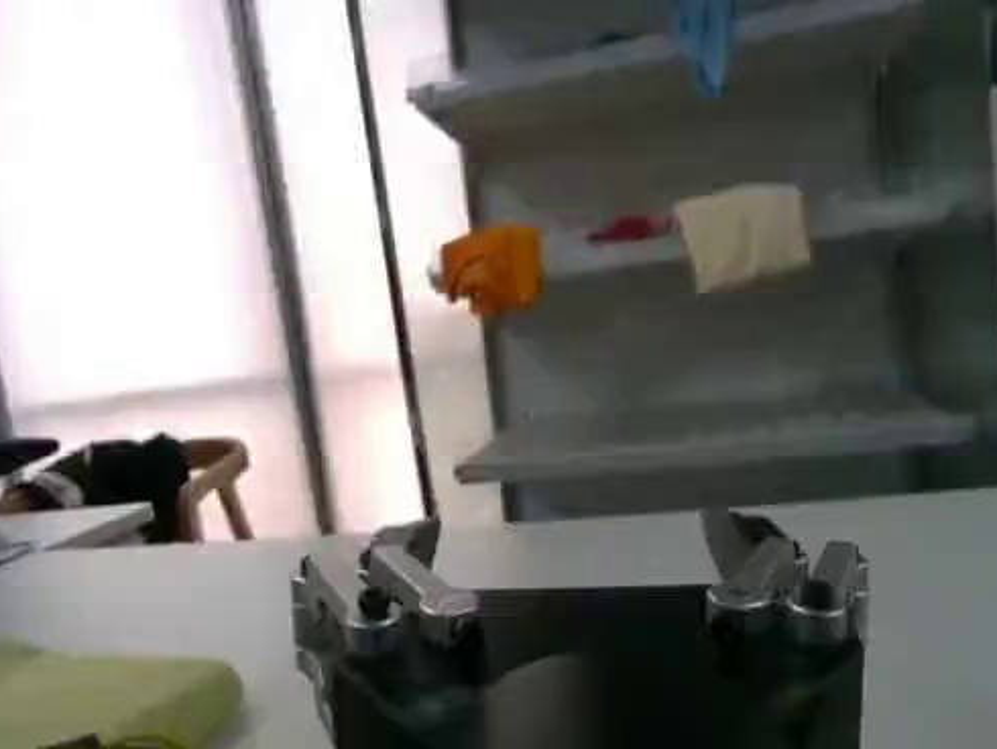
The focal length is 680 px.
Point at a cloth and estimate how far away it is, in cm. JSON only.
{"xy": [741, 224], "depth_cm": 111.8}
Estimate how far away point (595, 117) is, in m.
1.42
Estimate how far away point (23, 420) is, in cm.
230.5
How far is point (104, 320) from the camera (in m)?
2.18
